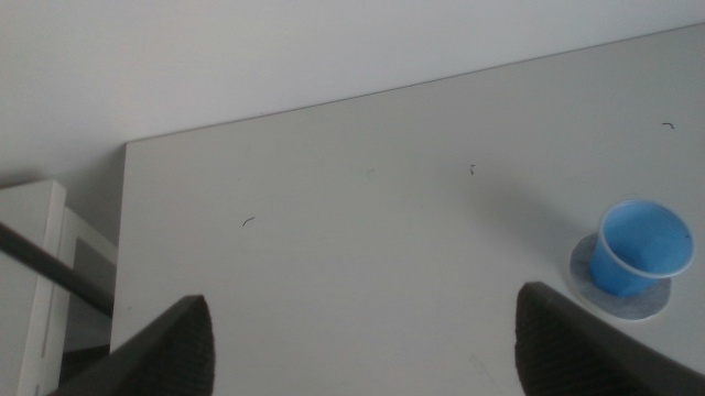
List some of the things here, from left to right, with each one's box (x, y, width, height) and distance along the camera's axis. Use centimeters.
1. black pole: [0, 222, 113, 95], 49.2 cm
2. white cabinet: [0, 180, 117, 216], 52.3 cm
3. gray round coaster: [570, 233, 101, 87], 44.8 cm
4. blue plastic cup: [589, 200, 105, 96], 44.1 cm

